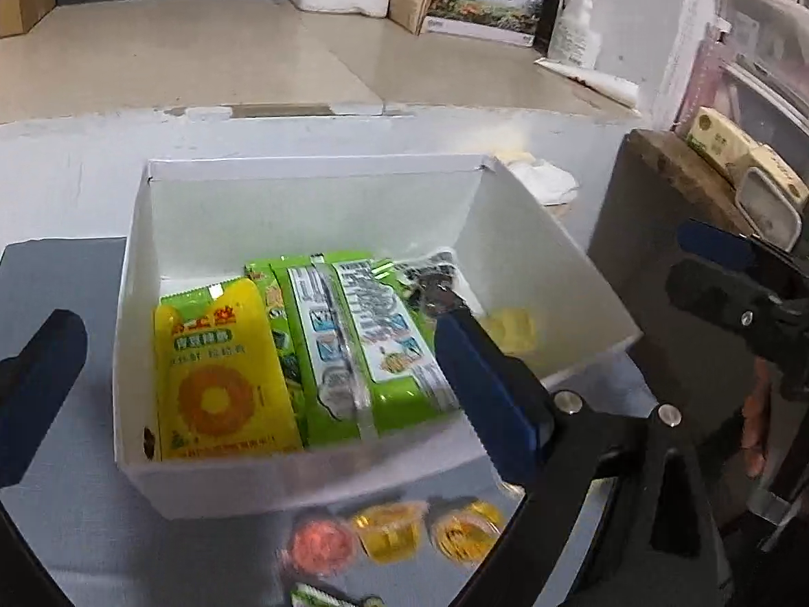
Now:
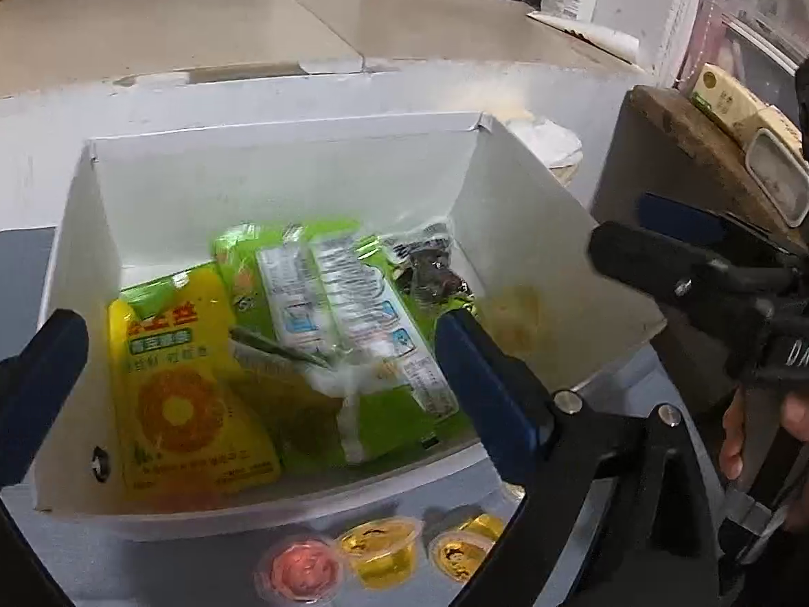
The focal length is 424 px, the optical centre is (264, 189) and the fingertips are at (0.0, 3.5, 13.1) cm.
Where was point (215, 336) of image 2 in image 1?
[251, 337]
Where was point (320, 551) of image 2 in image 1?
[335, 531]
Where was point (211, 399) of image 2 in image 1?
[245, 391]
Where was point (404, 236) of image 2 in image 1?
[414, 262]
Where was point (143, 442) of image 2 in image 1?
[181, 428]
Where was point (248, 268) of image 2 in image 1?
[280, 283]
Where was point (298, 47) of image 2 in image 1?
[324, 88]
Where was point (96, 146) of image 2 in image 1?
[154, 167]
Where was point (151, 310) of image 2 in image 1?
[191, 314]
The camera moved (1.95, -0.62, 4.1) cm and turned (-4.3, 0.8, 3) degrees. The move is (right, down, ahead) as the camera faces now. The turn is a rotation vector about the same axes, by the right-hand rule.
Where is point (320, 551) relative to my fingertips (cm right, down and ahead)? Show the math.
In image 1: (335, 531)
Lens distortion: too large to triangulate
Estimated depth: about 15.8 cm
Right of the camera: about 2.9 cm
Down from the camera: about 18.8 cm
Offset = (right, down, depth) - fingertips = (2.9, 18.8, 15.8) - (0.0, 3.5, 13.1) = (2.9, 15.3, 2.7) cm
Is that point where the fingertips would close? no
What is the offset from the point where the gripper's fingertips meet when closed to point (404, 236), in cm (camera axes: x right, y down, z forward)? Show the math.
In image 1: (414, 262)
Lens distortion: too large to triangulate
Estimated depth: about 32.2 cm
Right of the camera: about 11.1 cm
Down from the camera: about 3.7 cm
Offset = (right, down, depth) - fingertips = (11.1, 3.7, 32.2) - (0.0, 3.5, 13.1) = (11.1, 0.2, 19.1) cm
Is that point where the fingertips would close? no
